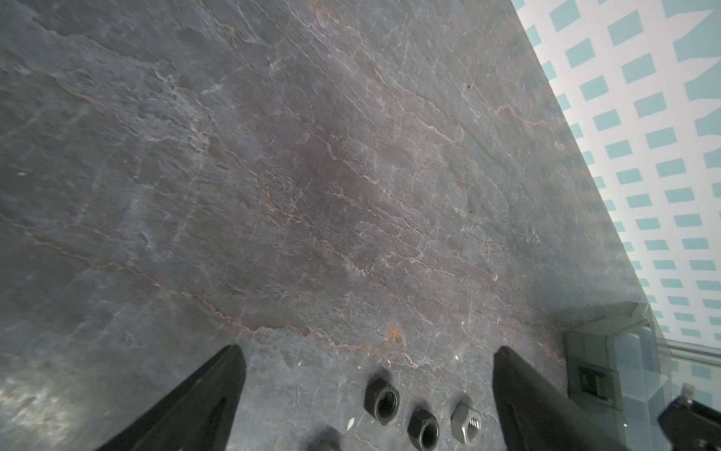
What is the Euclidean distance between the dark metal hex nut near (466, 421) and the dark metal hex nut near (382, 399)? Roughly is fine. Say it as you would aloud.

three inches

